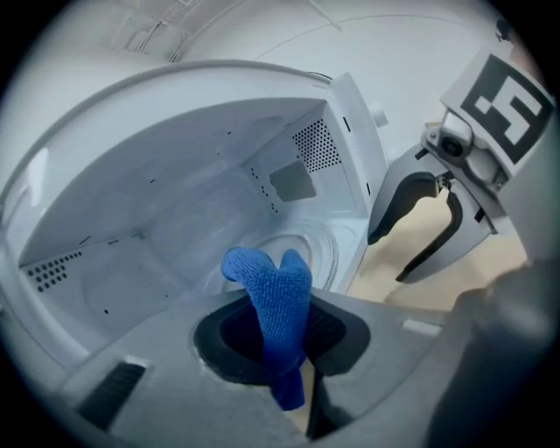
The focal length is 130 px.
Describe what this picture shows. A gripper holds a blue cloth in front of the open, white interior of a microwave, with a second gripper off to the right.
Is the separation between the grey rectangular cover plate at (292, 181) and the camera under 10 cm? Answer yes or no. no
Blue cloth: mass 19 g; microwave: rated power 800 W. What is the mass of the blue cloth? The blue cloth has a mass of 19 g.
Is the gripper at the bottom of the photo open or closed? It is closed around a blue cloth.
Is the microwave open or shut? Open
